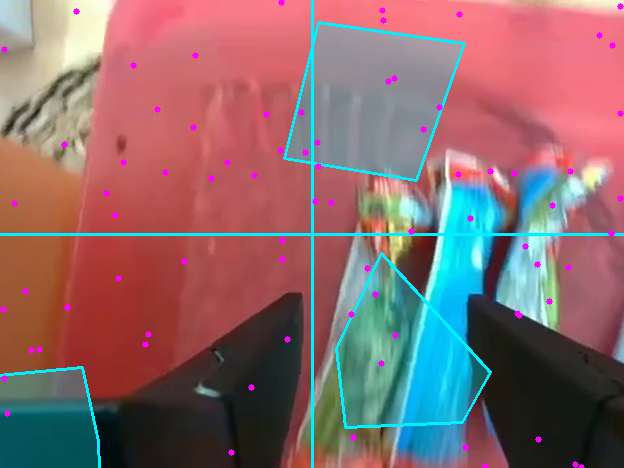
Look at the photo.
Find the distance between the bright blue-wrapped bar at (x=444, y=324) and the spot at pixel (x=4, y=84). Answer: Roughly 28.8 cm
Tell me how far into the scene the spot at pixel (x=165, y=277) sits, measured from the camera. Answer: Roughly 21.0 cm
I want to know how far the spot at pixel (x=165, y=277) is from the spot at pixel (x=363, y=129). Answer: Roughly 12.1 cm
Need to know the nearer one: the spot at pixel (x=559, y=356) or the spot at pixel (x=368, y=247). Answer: The spot at pixel (x=559, y=356)
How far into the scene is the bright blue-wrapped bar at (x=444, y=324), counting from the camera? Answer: Roughly 16.9 cm
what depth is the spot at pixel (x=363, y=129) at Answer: Roughly 20.7 cm
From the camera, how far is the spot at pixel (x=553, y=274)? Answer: Roughly 16.3 cm
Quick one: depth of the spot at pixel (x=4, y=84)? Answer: Roughly 26.8 cm
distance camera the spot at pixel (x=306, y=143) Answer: Roughly 20.7 cm
